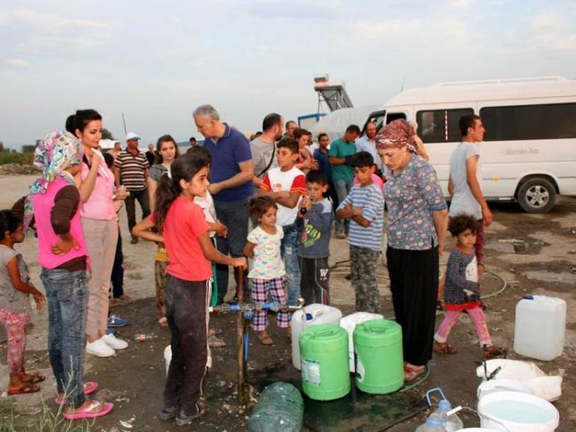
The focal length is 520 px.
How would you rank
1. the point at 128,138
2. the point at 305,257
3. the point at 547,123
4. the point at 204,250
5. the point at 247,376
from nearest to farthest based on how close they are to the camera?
the point at 204,250 → the point at 247,376 → the point at 305,257 → the point at 128,138 → the point at 547,123

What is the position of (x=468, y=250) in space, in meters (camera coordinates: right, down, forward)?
(1.55, 0.29, 4.48)

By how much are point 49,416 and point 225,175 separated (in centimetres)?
269

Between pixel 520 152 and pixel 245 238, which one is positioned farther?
pixel 520 152

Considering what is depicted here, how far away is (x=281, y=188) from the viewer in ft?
16.9

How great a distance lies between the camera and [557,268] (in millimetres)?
7299

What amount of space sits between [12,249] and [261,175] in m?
2.84

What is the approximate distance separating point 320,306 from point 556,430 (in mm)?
1881

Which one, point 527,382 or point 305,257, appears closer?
point 527,382

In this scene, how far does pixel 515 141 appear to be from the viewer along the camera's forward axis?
1138cm

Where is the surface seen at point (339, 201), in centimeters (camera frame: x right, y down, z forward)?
(101, -29, 1022)

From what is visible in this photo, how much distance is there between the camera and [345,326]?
4201 millimetres

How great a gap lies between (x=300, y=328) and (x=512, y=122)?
898 cm

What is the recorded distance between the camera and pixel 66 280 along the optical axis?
348cm

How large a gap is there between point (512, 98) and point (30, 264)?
10003 millimetres

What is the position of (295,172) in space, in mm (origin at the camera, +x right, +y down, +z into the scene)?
(76, -426, 5156)

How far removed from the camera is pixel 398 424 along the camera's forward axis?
349 cm

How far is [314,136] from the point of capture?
20688mm

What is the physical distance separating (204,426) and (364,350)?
1.24m

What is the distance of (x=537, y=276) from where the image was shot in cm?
693

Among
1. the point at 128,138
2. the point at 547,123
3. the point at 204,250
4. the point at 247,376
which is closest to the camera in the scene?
the point at 204,250

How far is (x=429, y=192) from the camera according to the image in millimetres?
3835

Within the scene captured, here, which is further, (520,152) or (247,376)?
(520,152)
